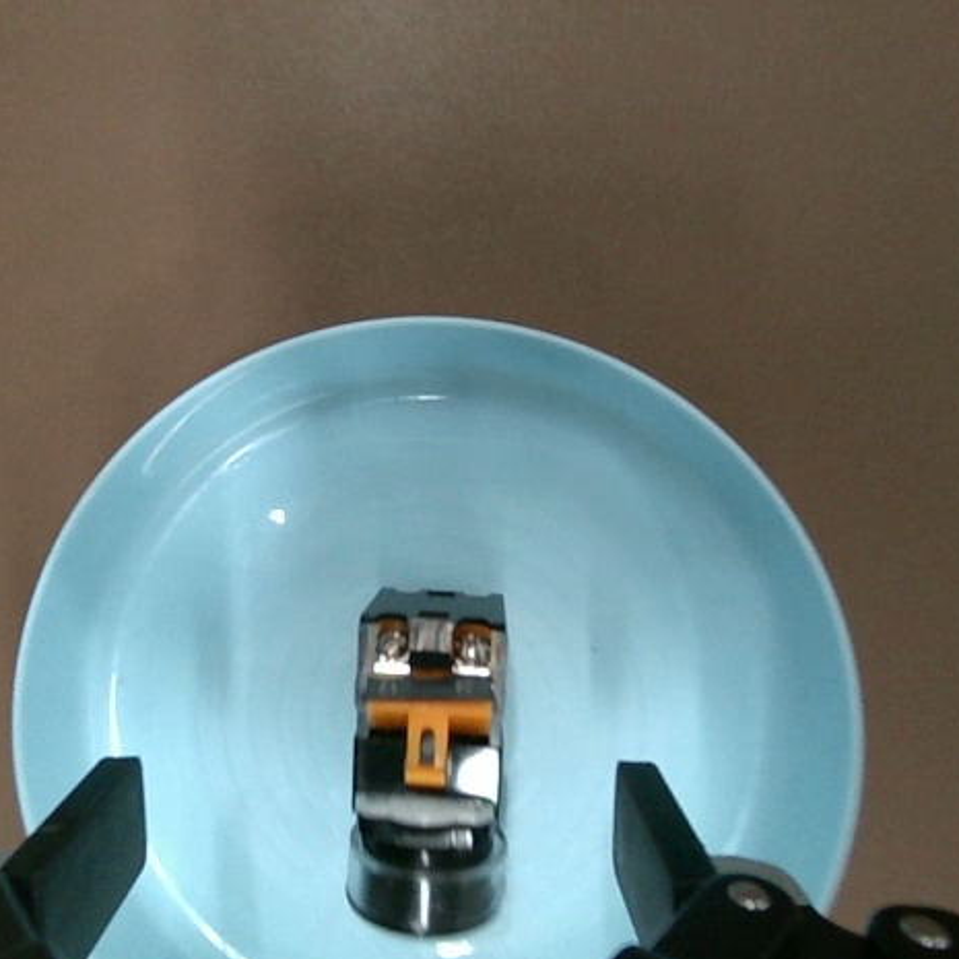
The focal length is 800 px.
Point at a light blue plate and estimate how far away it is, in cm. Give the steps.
Pixel: (469, 454)
Edges: (21, 653), (850, 653)
Span in the image = 850 - 21 = 829 px
Physical span ≈ 18.1 cm
Distance from the camera = focal length * physical span / span in the image = 800 * 18.1 / 829 = 17.5 cm
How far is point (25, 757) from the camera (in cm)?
17.9
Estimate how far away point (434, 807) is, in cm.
16.0
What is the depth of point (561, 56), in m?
0.184
